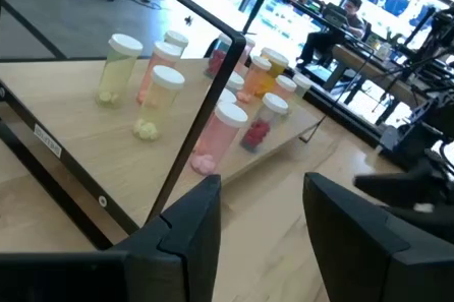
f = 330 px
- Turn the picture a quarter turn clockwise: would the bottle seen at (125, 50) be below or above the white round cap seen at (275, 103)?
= above
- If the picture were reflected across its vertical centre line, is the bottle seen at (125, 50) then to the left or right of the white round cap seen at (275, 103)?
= right
